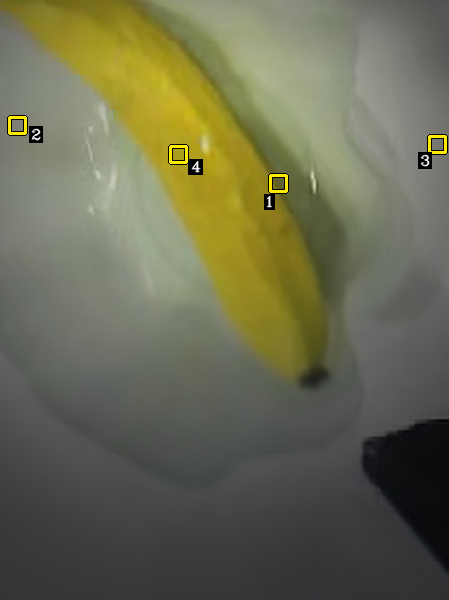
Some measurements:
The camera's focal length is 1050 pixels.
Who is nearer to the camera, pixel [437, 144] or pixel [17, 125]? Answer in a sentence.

Between pixel [17, 125] and pixel [437, 144], the nearer to the camera turns out to be pixel [437, 144].

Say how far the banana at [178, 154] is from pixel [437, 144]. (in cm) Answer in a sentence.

The actual distance between the banana at [178, 154] and pixel [437, 144] is close to 10.0 cm.

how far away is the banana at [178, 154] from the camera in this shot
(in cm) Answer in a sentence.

From where the picture was taken, the banana at [178, 154] is about 41.6 cm away.

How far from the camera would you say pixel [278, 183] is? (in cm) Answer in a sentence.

The distance from the camera to pixel [278, 183] is 43.0 cm.

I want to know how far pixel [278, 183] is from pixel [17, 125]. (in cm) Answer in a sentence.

A string stretched from pixel [278, 183] to pixel [17, 125] would measure 12.6 cm.

